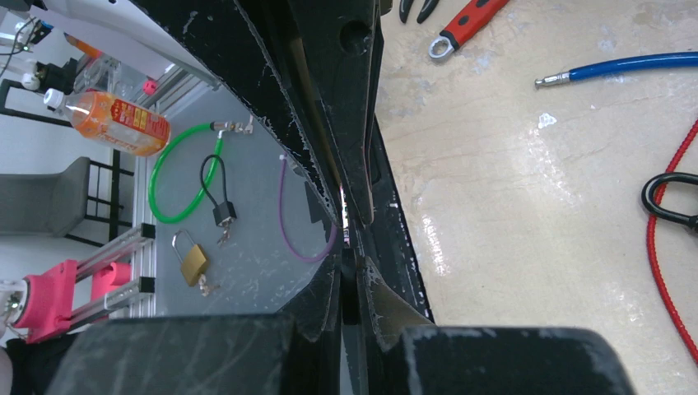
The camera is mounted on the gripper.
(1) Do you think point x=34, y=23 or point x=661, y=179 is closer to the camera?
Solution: point x=661, y=179
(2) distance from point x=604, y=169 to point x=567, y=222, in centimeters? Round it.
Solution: 6 cm
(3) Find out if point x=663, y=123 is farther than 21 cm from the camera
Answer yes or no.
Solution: yes
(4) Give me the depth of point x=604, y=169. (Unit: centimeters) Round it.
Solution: 33 cm
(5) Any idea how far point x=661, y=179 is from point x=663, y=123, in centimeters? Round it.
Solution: 6 cm
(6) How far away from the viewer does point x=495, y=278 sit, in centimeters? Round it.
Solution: 36 cm
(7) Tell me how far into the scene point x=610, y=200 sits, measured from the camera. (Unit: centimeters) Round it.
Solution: 32 cm
